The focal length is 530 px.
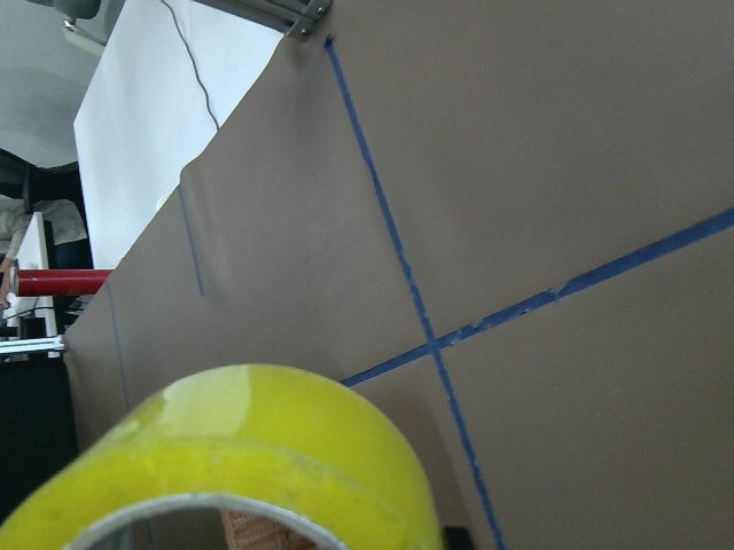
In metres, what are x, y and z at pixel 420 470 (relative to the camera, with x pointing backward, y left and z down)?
(-0.134, -0.013, 0.050)

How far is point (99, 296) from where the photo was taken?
1191mm

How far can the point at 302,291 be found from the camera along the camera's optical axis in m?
0.621

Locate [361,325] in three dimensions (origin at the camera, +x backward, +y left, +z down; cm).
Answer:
(-54.6, 0.7, 5.4)

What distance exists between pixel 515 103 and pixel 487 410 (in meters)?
0.246

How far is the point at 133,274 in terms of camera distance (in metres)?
1.030

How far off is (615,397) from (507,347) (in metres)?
0.087

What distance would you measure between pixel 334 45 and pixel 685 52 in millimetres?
354

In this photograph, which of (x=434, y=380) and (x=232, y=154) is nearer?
(x=434, y=380)

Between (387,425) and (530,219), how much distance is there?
0.306 metres

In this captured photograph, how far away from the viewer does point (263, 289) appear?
0.683 metres

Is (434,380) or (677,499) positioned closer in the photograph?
(677,499)

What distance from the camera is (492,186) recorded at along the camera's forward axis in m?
0.428

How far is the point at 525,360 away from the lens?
1.338 feet

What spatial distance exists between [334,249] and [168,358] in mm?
484

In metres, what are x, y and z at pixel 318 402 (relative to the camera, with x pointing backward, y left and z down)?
(-0.124, 0.012, 0.030)

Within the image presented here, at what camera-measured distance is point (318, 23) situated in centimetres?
58.9

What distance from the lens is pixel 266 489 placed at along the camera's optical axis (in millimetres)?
100

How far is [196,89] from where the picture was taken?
3.362 feet

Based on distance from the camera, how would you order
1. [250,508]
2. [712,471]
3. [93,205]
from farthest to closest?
[93,205]
[712,471]
[250,508]

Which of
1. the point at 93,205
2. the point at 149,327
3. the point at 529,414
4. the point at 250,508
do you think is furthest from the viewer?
the point at 93,205

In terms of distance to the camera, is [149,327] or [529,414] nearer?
[529,414]

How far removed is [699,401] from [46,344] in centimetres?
146.1
